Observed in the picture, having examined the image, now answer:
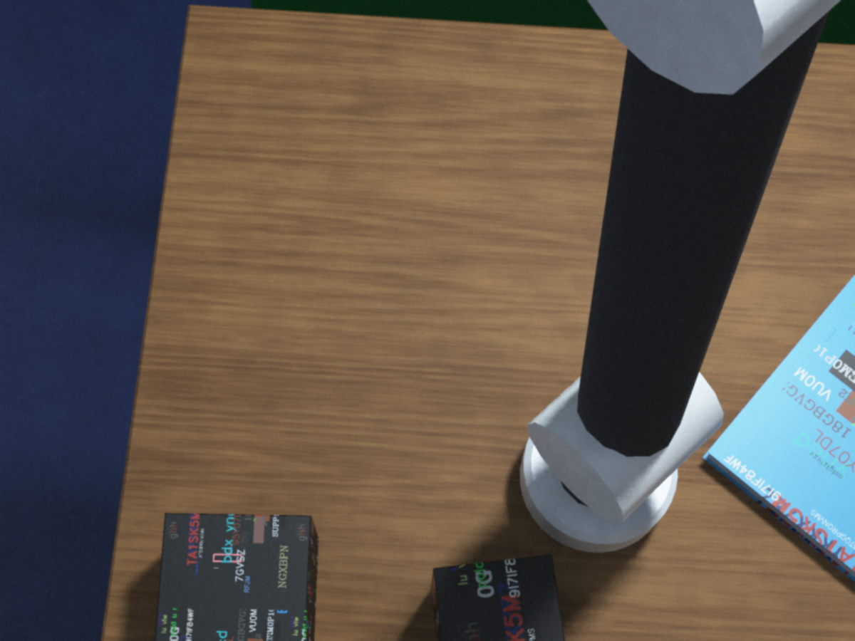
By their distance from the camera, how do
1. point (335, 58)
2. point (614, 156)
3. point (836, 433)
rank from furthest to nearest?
point (335, 58) > point (836, 433) > point (614, 156)

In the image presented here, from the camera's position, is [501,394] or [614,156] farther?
[501,394]

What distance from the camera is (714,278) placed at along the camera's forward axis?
479 millimetres

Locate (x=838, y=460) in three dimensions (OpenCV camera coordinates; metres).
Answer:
(0.239, 0.081, 0.794)

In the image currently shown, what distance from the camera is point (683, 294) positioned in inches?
19.05

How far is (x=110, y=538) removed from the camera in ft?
5.666

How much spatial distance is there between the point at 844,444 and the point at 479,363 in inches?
8.63

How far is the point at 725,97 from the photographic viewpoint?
0.367 m

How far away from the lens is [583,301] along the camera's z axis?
0.841 metres

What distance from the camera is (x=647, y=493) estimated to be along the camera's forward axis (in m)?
0.672

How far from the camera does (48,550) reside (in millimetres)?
1721

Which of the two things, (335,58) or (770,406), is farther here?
(335,58)

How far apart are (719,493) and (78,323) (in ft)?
3.959

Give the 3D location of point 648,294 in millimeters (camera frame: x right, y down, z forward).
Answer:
(79, -9, 488)

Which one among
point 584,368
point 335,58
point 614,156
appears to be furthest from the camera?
point 335,58

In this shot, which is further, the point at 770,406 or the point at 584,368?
the point at 770,406

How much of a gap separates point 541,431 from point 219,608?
0.193 m

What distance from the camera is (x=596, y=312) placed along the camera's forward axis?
0.543 metres

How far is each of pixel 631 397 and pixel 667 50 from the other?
0.870ft

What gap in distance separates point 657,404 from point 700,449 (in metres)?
0.234

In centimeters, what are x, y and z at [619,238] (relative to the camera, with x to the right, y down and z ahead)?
(6.6, -2.8, 46.9)

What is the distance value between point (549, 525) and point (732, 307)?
186 mm

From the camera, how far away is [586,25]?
125.5 cm
